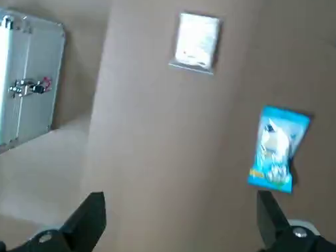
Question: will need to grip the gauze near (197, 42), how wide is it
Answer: 0.091 meters

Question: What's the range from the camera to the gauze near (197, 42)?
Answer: 0.517 meters

